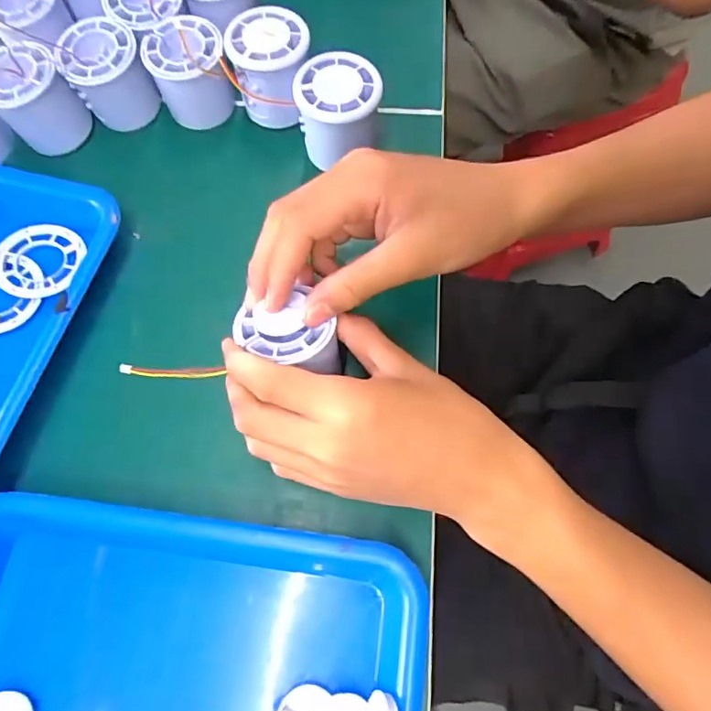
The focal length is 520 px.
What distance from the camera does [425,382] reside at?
0.856ft

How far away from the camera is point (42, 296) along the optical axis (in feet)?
1.102

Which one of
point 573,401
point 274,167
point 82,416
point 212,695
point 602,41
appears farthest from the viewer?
point 602,41

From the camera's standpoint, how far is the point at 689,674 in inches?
10.33

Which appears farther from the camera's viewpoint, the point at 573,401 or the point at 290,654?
the point at 573,401

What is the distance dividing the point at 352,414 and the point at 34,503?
18.6 centimetres

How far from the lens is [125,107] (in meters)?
0.382

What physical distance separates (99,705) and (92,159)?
352 millimetres

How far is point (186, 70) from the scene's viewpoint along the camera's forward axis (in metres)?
0.346

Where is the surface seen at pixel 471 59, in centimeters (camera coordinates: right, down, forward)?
(14.3, -36.6, 64.0)

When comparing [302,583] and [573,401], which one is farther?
[573,401]

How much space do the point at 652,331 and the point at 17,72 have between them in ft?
1.696

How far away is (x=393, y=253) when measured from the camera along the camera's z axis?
257 millimetres

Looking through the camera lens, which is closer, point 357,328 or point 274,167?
point 357,328

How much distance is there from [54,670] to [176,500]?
102mm

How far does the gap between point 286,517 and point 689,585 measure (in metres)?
0.221

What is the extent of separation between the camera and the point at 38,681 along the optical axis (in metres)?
0.275

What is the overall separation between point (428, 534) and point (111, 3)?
1.382ft

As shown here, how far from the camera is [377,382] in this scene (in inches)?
10.00

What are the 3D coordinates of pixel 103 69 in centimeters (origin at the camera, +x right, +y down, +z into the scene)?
(-16.8, -19.1, 34.4)

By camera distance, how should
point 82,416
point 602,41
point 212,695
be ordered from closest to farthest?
1. point 212,695
2. point 82,416
3. point 602,41

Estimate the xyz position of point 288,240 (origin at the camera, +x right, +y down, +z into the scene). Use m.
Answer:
(-0.032, -0.056, 0.252)

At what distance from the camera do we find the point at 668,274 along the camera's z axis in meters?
0.527
